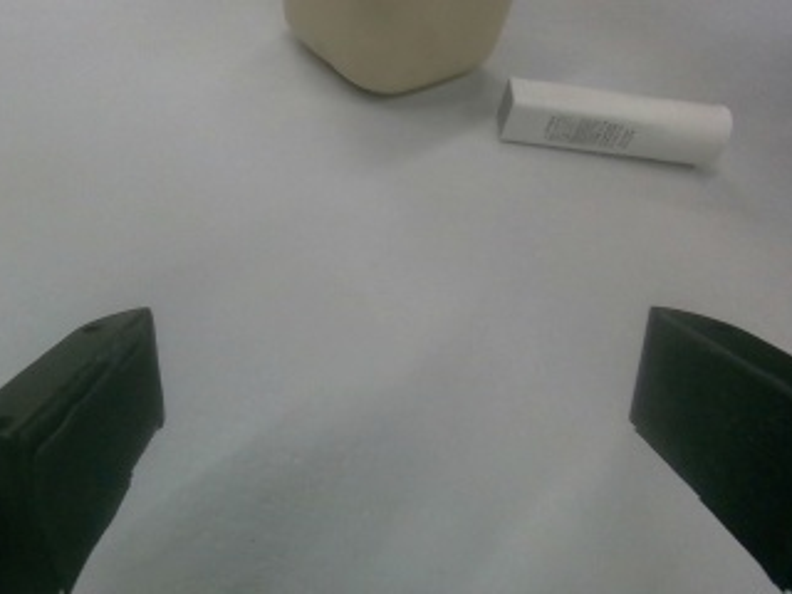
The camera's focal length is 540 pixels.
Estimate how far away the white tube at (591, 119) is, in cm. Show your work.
Physical size: about 9.1 cm
Opposite edges: (502, 108), (727, 138)
Apparent size = sqrt((727 - 502)^2 + (138 - 108)^2) = 227 px
Depth = focal length * physical size / apparent size = 540 * 9.1 / 227 = 21.6 cm
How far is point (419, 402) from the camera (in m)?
0.149
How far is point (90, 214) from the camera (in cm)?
17.6
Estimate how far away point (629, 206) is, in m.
0.210
